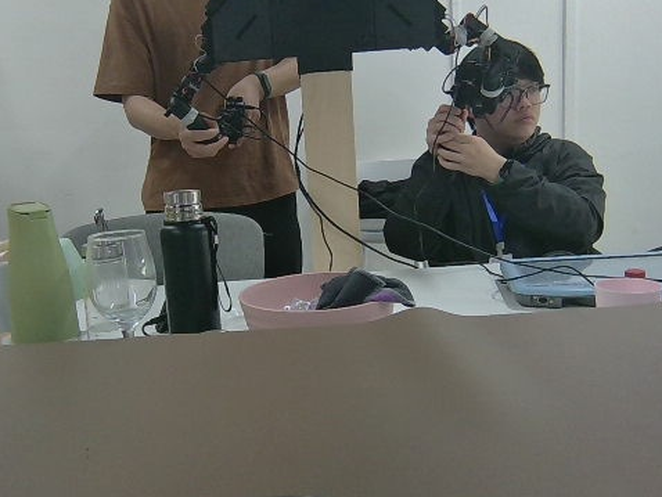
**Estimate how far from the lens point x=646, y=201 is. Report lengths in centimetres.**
roughly 266 cm

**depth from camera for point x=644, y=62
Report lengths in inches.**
roughly 101 in

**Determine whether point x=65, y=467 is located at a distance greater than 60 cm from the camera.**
no

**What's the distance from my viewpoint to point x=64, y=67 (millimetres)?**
roughly 2425 mm

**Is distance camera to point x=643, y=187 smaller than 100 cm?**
no

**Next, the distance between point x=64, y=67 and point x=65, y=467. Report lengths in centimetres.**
roughly 237 cm

